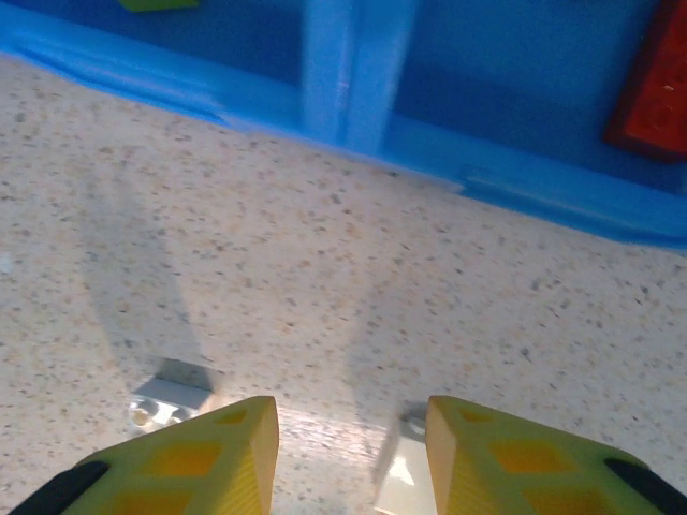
How far must I translate sideways so my jaws align with the flat red brick @ <651, 91>? 0.113 meters to the right
Along the line the hand is pointing, how far ahead of the fingertips does the pale cream brick @ <399, 472> lie? ~0.058 meters
Project the fingertip-to-flat red brick @ <651, 91> vector onto the approach axis: how long is it? ~0.100 meters
